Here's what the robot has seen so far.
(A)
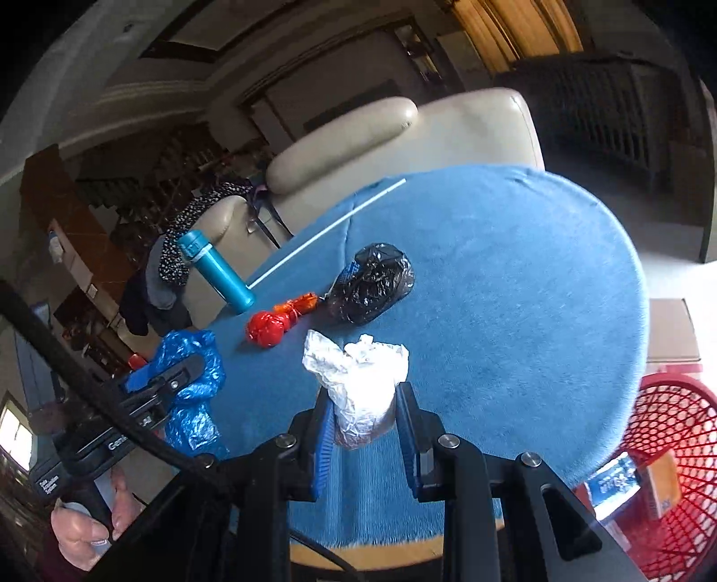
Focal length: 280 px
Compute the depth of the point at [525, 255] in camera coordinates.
0.289 metres.
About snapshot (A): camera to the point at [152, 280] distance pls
0.973 metres.
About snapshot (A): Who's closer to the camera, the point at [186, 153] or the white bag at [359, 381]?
The white bag at [359, 381].
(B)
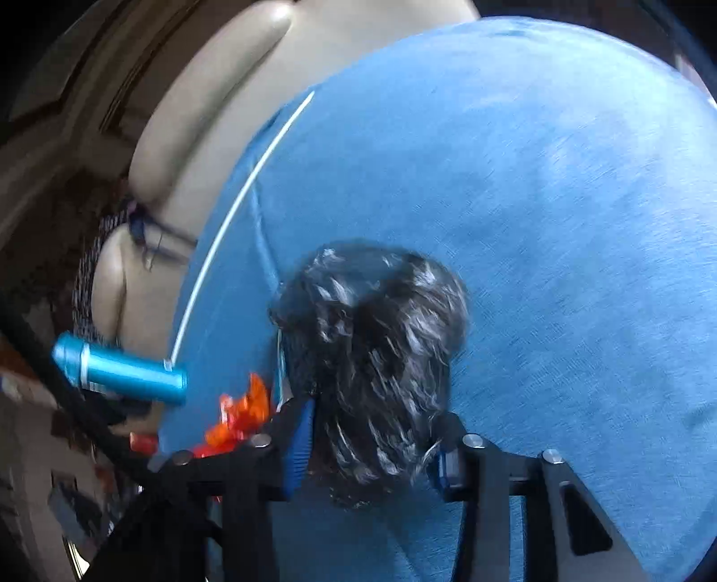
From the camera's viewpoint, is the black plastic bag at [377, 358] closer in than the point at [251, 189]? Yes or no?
Yes.
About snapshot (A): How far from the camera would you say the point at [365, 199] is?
0.728 metres.
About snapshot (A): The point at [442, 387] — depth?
0.235 metres.
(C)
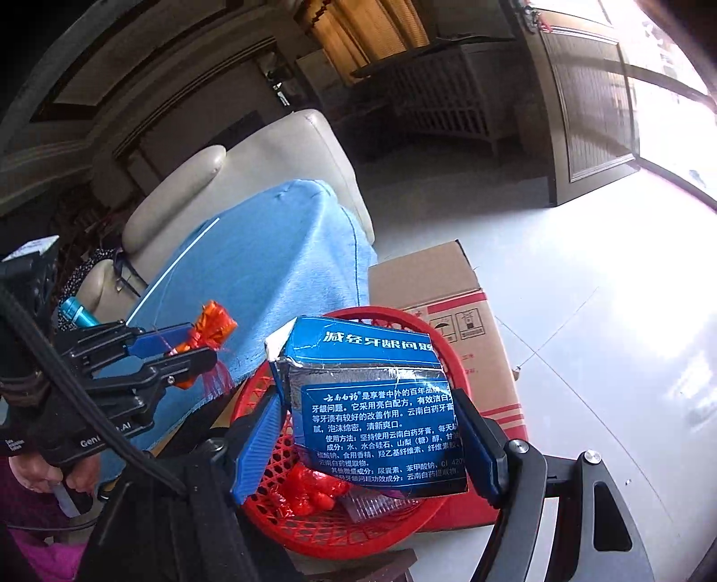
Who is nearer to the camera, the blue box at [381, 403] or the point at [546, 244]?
The blue box at [381, 403].
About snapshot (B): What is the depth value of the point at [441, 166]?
0.157 metres.
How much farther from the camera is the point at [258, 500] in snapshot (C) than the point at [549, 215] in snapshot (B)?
0.080 metres.
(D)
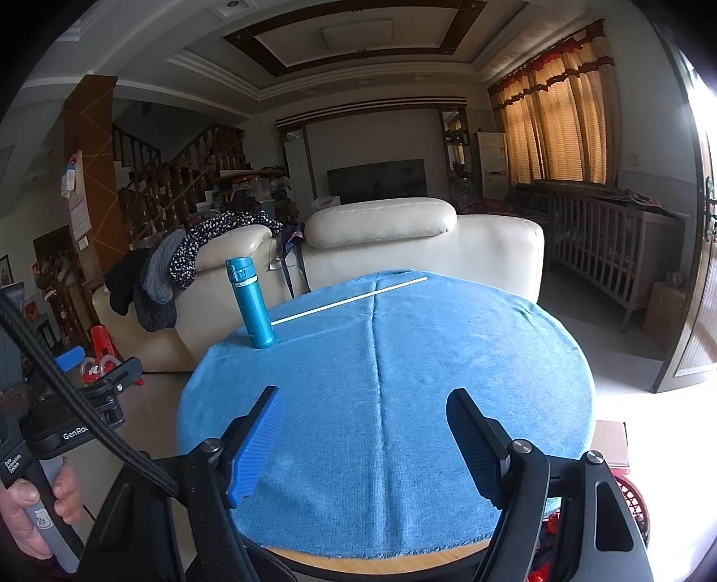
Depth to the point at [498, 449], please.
0.072 metres.
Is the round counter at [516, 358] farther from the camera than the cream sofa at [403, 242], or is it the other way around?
The cream sofa.
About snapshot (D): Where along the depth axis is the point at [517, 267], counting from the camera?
0.839 metres.
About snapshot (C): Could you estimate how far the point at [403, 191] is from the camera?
1.623 metres.
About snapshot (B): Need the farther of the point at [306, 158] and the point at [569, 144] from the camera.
The point at [306, 158].
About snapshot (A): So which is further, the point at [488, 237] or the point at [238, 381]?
The point at [238, 381].
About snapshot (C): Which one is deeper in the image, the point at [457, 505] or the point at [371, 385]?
The point at [457, 505].
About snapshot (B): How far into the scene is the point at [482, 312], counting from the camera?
0.120 metres.
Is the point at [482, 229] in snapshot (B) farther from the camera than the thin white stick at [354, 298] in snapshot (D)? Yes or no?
No.
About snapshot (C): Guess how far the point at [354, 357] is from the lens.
0.104 metres.
